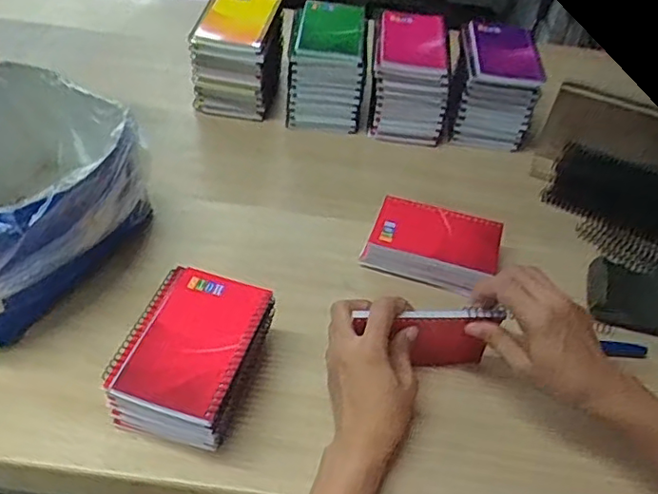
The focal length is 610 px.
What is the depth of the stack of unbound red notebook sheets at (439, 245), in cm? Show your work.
Opposite edges: (372, 228), (499, 264)
True size ≈ 14.4 cm
Size in the image = √((499 - 372)² + (264 - 228)²) = 132 px
Depth = focal length · true size / size in the image = 610 · 14.4 / 132 = 66.5 cm
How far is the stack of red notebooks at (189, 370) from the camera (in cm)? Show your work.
Opposite edges: (214, 273), (155, 436)
True size ≈ 14.9 cm
Size in the image = √((214 - 155)² + (436 - 273)²) = 173 px
Depth = focal length · true size / size in the image = 610 · 14.9 / 173 = 52.5 cm
